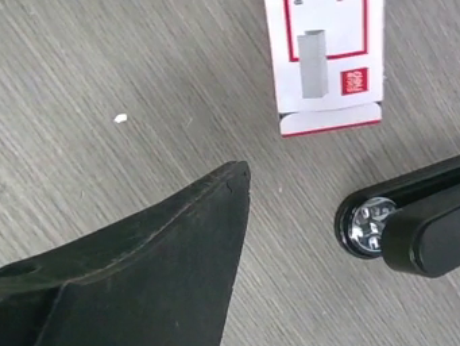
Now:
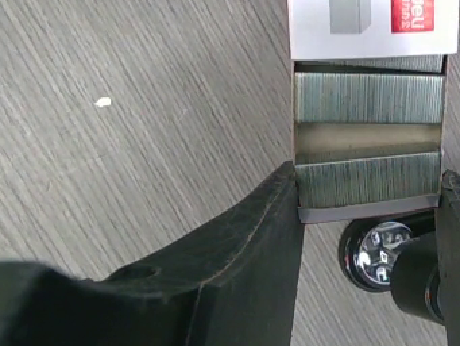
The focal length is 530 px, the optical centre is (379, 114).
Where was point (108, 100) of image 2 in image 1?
[124, 116]
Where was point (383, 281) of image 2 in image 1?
[375, 249]
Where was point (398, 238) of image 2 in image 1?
[385, 211]
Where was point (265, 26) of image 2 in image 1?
[252, 39]
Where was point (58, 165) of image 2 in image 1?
[88, 176]
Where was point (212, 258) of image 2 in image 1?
on the gripper
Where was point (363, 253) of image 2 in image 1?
[356, 227]
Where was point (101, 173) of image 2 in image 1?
[125, 179]
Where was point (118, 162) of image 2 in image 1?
[138, 169]
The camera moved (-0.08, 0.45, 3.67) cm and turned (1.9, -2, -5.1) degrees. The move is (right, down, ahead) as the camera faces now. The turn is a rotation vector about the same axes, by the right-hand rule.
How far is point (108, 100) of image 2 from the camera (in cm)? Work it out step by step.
Same point in image 1: (124, 116)
Lens distortion: small
Corrected for the turn = (124, 116) rotated by (-1.9, 2, 5.1) degrees = (146, 112)
Parallax in x = 146 − 108 = 38 px
Pixels from centre = 146 − 379 = -233 px
Depth = (focal length × move right − pixels from centre × move ahead) / parallax = (530 × (-0.08) − (-233) × 3.67) / 38 = (-42.4 − (-855.11)) / 38 = 812.71 / 38 = 21.4 cm
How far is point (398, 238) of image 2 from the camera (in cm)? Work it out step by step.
Same point in image 1: (385, 211)
Lens distortion: small
Corrected for the turn = (385, 211) rotated by (-1.9, 2, 5.1) degrees = (394, 230)
Parallax in y = 230 − 238 = -8 px, too small to triangulate
Depth ≈ 24.1 cm
